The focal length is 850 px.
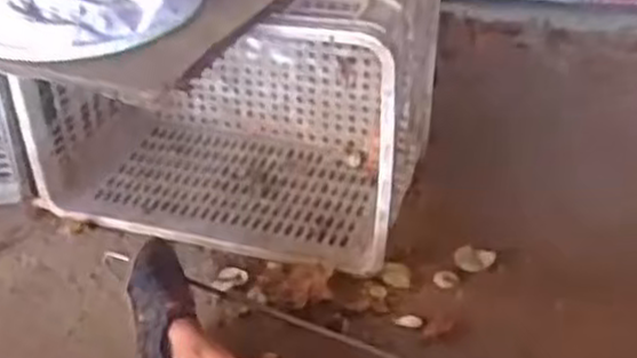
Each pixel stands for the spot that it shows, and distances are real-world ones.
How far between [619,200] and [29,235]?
1.000 m

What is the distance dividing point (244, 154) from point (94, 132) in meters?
0.230

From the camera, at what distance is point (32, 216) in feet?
3.807

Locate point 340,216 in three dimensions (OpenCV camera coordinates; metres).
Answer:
(0.028, 0.053, 1.175)

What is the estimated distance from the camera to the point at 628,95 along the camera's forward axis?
1.532 metres

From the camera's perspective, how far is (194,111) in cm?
133.3

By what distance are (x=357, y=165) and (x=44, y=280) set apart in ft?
1.610

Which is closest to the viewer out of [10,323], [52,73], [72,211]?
[52,73]

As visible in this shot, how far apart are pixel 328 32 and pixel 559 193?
79.1cm

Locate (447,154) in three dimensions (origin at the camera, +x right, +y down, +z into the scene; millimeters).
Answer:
(227, -41, 1542)

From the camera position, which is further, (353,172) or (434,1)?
(353,172)

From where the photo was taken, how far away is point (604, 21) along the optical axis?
158.3 cm

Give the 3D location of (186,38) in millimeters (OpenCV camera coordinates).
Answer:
(-139, -147, 889)

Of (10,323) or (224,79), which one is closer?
(10,323)

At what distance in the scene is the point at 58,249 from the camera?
1.113 m

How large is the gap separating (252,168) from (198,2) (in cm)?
36.0

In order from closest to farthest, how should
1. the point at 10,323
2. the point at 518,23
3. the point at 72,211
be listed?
the point at 10,323
the point at 72,211
the point at 518,23

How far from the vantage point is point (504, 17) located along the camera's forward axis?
163.5cm

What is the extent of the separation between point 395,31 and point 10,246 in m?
0.591

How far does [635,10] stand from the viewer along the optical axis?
1.555 meters

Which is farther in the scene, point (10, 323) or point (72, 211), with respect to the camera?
point (72, 211)

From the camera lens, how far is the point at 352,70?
1.225 meters

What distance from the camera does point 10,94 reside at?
3.501 feet
